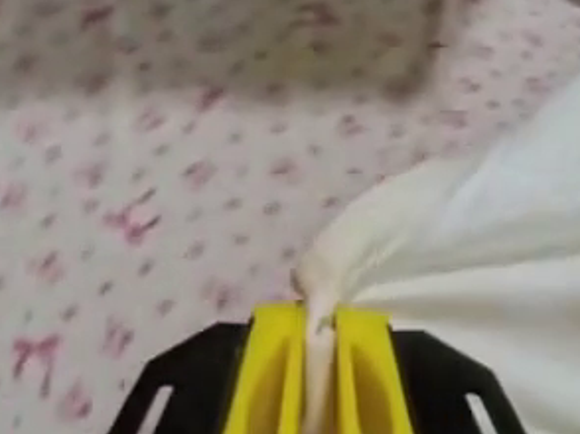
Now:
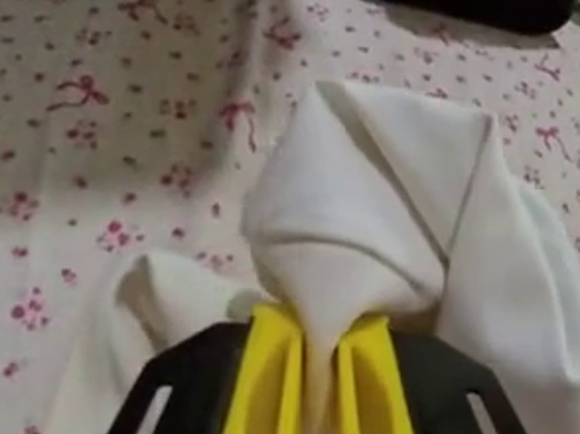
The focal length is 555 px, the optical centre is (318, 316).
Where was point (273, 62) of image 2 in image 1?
[462, 11]
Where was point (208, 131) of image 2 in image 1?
[415, 59]
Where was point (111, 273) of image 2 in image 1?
[348, 154]
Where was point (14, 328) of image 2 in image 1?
[272, 182]
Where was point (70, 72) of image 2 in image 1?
out of view
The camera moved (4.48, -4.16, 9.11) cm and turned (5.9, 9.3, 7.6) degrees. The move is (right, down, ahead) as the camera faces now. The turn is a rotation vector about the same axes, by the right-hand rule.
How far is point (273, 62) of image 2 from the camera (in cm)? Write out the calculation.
Match in image 1: (462, 11)
Lens distortion: too large to triangulate
Estimated depth ≈ 32.1 cm
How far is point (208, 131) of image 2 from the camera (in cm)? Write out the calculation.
Match in image 1: (415, 59)
Lens distortion: too large to triangulate
Estimated depth ≈ 28.5 cm
